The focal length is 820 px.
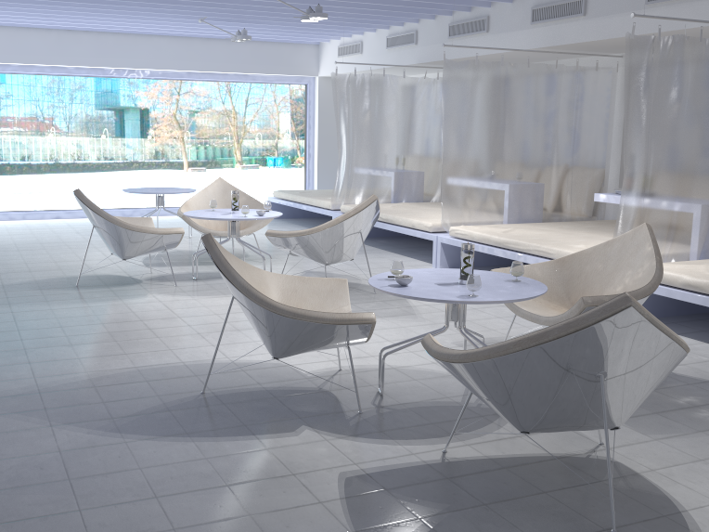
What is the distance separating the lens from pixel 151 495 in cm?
276

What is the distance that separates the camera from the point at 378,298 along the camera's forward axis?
20.1 ft

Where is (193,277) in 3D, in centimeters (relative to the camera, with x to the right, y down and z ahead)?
(-133, 9, 676)

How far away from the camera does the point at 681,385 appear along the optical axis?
4163mm

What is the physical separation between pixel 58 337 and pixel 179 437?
185 cm

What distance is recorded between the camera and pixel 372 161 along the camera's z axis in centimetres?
954

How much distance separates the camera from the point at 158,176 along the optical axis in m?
13.0

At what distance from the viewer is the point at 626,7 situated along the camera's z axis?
6.69 meters

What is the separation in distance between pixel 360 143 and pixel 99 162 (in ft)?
16.7

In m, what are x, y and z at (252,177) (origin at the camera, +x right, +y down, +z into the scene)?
(-1.71, -1.48, 13.75)

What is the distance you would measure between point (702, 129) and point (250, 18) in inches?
214

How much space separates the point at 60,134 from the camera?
12274 mm

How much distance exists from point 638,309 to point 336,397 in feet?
5.54

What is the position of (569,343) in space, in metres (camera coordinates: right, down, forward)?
(0.66, 0.24, 2.58)

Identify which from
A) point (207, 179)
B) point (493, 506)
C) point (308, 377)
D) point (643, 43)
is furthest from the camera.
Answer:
point (207, 179)

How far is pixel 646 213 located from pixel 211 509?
13.0 feet

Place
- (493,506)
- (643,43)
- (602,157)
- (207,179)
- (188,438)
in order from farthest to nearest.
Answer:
(207,179) → (602,157) → (643,43) → (188,438) → (493,506)

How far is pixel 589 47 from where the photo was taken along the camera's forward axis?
25.0ft

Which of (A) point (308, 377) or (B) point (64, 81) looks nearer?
(A) point (308, 377)

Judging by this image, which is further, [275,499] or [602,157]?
[602,157]

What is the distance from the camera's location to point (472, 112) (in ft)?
24.5

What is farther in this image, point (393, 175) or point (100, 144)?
point (100, 144)

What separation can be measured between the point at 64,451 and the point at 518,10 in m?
6.32
